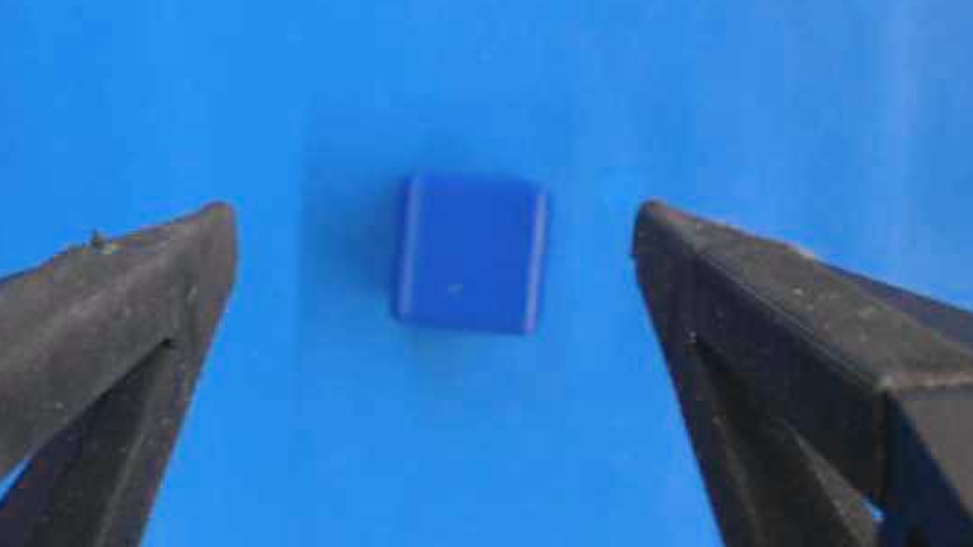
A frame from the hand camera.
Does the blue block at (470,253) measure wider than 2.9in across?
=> no
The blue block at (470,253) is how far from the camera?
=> approx. 12.2in
